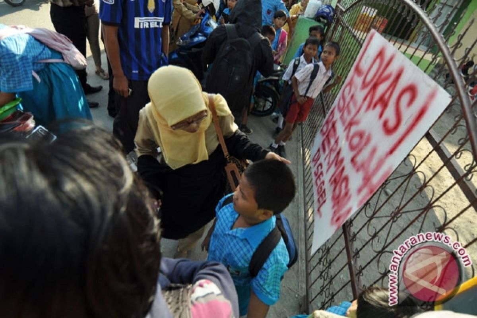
<question>Camera-wise, the boy's black backpack at (234, 69) or the black trousers at (71, 30), which is closer? Answer in JSON.</question>
<answer>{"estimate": "boy's black backpack"}</answer>
<question>How far away does the woman's eyeglasses sit from the point where this was shot (centimeters)? Answer in JSON.</question>
<answer>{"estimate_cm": 121}</answer>
<question>In this picture, how far from the camera is pixel (123, 88) (centimeters)? Answer in JSON.</question>
<answer>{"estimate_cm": 177}</answer>
<question>Compare pixel (22, 237) with pixel (230, 219): which one is closer to the camera? Answer in JSON.</question>
<answer>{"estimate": "pixel (22, 237)"}</answer>
